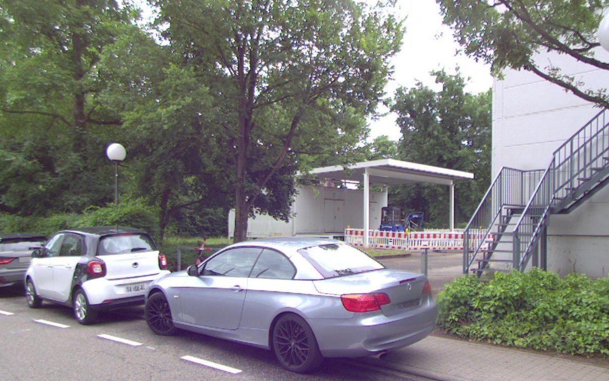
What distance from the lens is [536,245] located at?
12.1m

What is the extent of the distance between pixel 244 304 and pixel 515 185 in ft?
32.1

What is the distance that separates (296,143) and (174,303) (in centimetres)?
1064

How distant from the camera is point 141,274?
8.36 metres

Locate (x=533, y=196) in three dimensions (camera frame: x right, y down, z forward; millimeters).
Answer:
(5816, 152, 12761)

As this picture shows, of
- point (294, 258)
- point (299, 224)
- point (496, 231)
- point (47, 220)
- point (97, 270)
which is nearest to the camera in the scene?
point (294, 258)

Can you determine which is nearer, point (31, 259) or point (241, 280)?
point (241, 280)

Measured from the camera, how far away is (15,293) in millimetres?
11346

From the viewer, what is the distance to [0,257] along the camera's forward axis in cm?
1091

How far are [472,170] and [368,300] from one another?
38.1 meters

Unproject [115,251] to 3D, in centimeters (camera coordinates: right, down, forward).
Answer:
(-317, 99, 816)

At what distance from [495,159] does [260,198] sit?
8.44 m

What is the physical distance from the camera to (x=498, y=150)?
1353cm

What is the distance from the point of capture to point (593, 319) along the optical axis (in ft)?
19.7

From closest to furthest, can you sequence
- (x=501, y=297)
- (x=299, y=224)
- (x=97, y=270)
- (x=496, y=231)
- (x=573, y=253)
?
1. (x=501, y=297)
2. (x=97, y=270)
3. (x=573, y=253)
4. (x=496, y=231)
5. (x=299, y=224)

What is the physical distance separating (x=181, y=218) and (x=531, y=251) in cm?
3380

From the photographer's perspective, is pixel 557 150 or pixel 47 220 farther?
pixel 47 220

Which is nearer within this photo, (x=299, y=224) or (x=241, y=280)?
(x=241, y=280)

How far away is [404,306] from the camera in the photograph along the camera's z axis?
210 inches

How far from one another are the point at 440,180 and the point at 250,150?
2554 centimetres

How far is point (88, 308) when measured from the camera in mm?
7787

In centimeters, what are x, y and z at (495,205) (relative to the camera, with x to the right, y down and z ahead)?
(453, 34, 1188)

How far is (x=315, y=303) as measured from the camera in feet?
16.9
